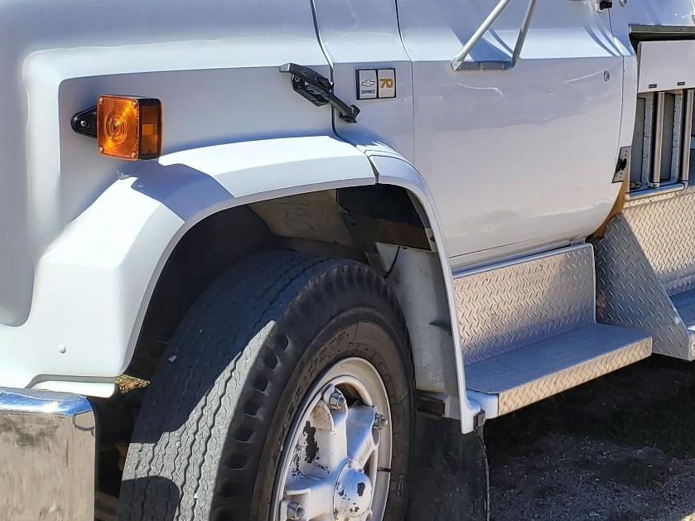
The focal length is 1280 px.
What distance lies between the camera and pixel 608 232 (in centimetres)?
433

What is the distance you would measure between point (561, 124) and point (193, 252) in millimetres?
1340

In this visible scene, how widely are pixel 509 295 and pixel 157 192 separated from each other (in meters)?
1.64

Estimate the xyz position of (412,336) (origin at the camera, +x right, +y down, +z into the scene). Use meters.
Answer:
(0.17, 0.20, 3.41)

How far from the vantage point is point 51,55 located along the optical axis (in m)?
2.49

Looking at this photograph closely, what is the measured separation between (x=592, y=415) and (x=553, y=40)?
1928 millimetres

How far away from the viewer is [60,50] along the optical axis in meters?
2.50

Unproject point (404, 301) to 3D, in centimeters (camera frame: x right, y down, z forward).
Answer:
(15, 11, 340)

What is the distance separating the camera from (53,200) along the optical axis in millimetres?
2492

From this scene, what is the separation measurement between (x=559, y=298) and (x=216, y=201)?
1840mm

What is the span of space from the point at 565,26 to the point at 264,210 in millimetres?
1331

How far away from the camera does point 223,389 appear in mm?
2672

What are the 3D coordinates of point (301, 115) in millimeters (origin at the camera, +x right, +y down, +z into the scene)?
(-106, -340, 2990)

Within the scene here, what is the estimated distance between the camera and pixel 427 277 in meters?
3.35

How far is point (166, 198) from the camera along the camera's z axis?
253 cm

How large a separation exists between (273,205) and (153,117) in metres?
0.63

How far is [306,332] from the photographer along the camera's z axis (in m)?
2.80

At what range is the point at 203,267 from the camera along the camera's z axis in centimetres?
310
